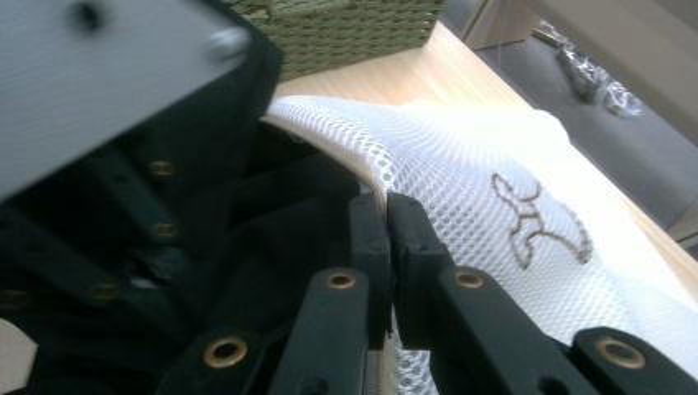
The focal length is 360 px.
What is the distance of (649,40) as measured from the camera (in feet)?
3.759

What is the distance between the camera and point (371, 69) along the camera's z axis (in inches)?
16.07

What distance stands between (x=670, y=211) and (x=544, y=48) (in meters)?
1.026

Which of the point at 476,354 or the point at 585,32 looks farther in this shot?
the point at 585,32

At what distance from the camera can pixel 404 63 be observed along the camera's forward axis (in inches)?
16.88

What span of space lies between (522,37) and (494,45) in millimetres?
199

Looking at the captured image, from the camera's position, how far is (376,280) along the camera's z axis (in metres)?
0.078

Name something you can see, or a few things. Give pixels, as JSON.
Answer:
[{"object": "black garment", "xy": [280, 223]}, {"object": "mesh bag", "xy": [494, 165]}]

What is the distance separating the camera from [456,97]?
41.5cm

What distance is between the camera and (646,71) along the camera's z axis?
1189 millimetres

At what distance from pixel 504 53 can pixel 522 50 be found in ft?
0.490

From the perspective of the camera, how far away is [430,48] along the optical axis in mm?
458

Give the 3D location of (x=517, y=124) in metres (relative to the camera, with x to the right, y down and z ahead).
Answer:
(0.193, -0.083, 0.406)

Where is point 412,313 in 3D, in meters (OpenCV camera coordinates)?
(0.014, 0.025, 0.077)

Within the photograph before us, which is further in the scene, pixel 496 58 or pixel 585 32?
pixel 496 58

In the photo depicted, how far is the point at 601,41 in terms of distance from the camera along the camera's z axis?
1251mm

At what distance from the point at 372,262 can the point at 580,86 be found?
2095 millimetres

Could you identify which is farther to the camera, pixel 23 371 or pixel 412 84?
pixel 412 84
